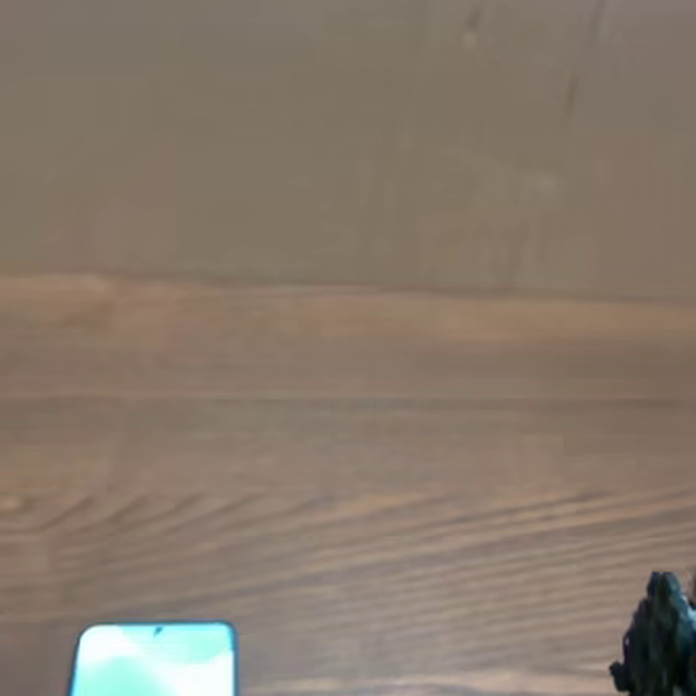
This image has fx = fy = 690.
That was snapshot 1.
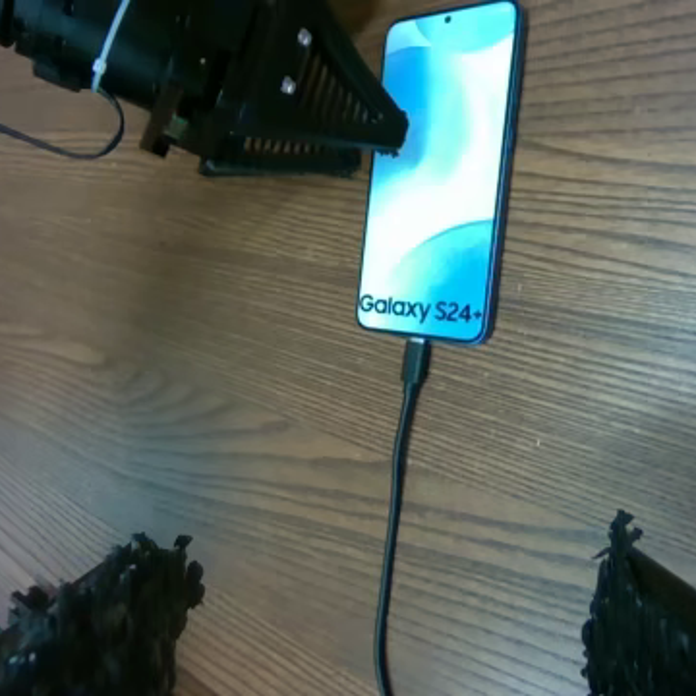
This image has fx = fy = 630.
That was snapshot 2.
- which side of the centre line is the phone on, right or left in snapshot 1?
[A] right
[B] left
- B
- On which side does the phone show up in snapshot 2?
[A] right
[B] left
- A
